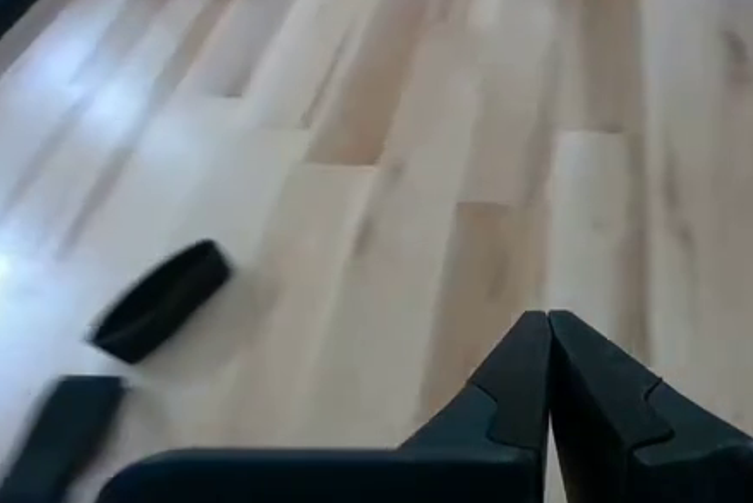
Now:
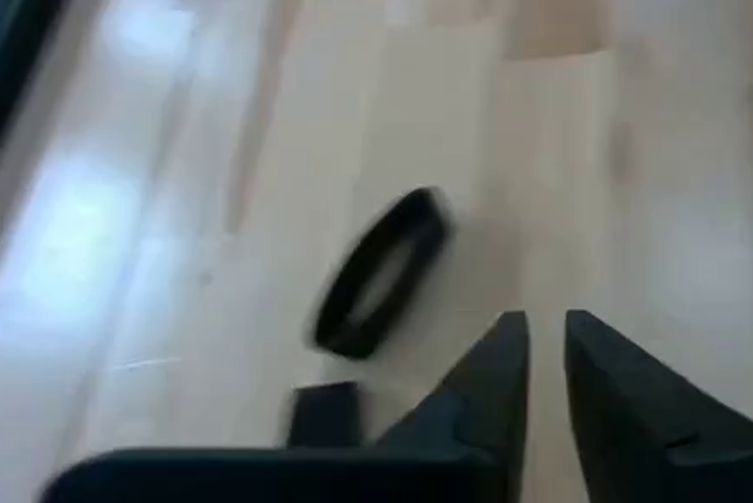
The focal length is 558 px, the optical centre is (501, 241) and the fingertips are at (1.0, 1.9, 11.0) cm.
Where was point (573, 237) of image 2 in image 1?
[314, 291]
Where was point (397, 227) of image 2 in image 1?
[182, 264]
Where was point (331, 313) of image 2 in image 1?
[114, 322]
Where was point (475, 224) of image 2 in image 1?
[248, 273]
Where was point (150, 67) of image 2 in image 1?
[35, 123]
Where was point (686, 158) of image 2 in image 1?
[405, 248]
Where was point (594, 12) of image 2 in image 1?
[379, 137]
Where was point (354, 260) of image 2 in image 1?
[146, 284]
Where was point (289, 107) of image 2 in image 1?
[137, 171]
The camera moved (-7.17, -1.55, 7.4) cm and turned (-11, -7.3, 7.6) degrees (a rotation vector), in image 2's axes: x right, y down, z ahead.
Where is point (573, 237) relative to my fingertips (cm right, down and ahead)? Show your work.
In image 1: (314, 291)
Lens distortion: small
Without the rotation = (314, 291) rotated by (11, 7.3, -7.6) degrees = (391, 203)
Parallax in x = 391 − 573 = -182 px
Pixels from centre = 391 − 501 = -110 px
Depth = (focal length × move right − pixels from centre × move ahead) / parallax = (558 × (-7.17) − (-110) × 7.4) / (-182) = (-4000.86 − (-814)) / (-182) = -3186.86 / (-182) = 17.5 cm
Right of the camera = (x − centre x) × depth / focal length = (573 − 501) × 17.5 / 558 = 2.3 cm
Down from the camera = (y − centre y) × depth / focal length = (237 − 241) × 17.5 / 558 = -0.1 cm
Offset = (right, down, depth) − fingertips = (2.3, -0.1, 17.5) − (1.0, 1.9, 11.0) = (1.3, -2.0, 6.5) cm
Is that point where the fingertips would close? no
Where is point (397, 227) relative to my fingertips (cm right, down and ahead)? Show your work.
In image 1: (182, 264)
Lens distortion: small
Without the rotation = (182, 264) rotated by (11, 7.3, -7.6) degrees = (268, 194)
Parallax in x = 268 − 397 = -129 px
Pixels from centre = 268 − 501 = -233 px
Depth = (focal length × move right − pixels from centre × move ahead) / parallax = (558 × (-7.17) − (-233) × 7.4) / (-129) = (-4000.86 − (-1724.2)) / (-129) = -2276.66 / (-129) = 17.6 cm
Right of the camera = (x − centre x) × depth / focal length = (397 − 501) × 17.6 / 558 = -3.3 cm
Down from the camera = (y − centre y) × depth / focal length = (227 − 241) × 17.6 / 558 = -0.4 cm
Offset = (right, down, depth) − fingertips = (-3.3, -0.4, 17.6) − (1.0, 1.9, 11.0) = (-4.3, -2.3, 6.6) cm
Is that point where the fingertips would close? no
